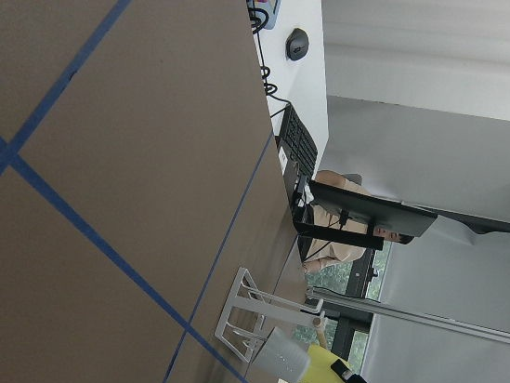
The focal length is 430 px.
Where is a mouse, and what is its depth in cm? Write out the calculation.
Position in the image: (298, 42)
Endpoints: (297, 28), (297, 59)
Size in the image = 59 − 28 = 31 px
Real size ≈ 7.7 cm
Distance = focal length × real size / size in the image = 430 × 7.7 / 31 = 106.8 cm
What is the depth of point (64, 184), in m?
0.352
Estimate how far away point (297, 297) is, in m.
1.369
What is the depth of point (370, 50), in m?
2.535
